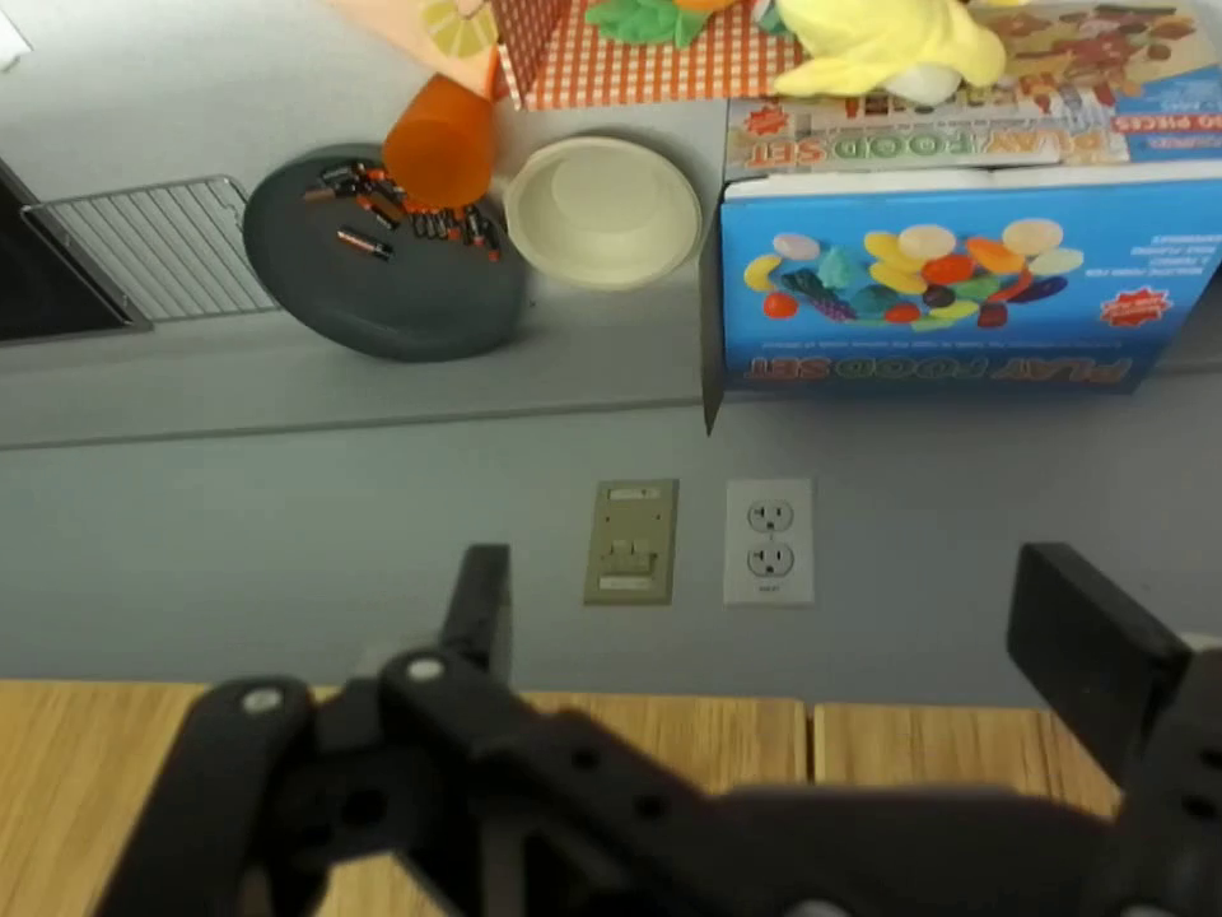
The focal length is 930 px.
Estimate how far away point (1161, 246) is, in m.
0.542
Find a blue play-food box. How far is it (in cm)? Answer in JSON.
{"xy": [1013, 275], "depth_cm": 57.6}
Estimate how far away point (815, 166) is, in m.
0.549
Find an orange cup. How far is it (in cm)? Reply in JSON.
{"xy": [437, 144], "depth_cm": 68.2}
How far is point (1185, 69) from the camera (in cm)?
55.3
